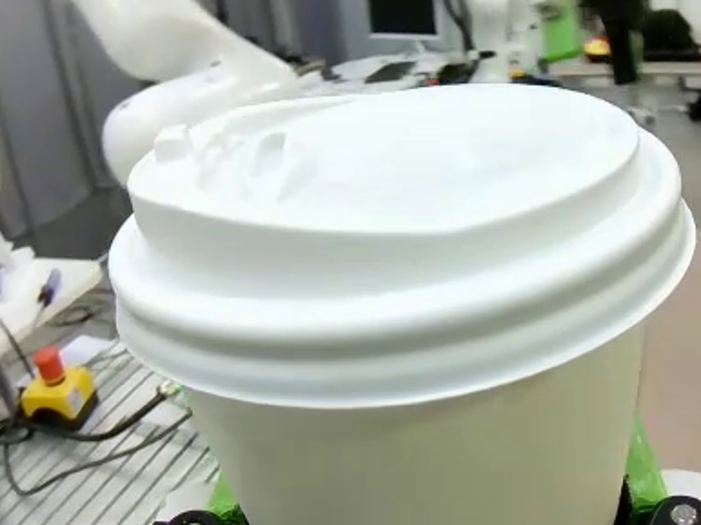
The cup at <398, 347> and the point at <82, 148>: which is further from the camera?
The point at <82, 148>.
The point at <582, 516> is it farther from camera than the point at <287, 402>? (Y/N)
Y.
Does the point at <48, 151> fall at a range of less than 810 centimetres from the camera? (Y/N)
Y.
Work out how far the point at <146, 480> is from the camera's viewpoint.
Approximately 70 centimetres.
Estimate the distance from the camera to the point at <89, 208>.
Approximately 384 centimetres.
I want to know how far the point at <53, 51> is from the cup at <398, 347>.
Approximately 390 centimetres.
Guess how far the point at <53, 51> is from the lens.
Approximately 337 centimetres.
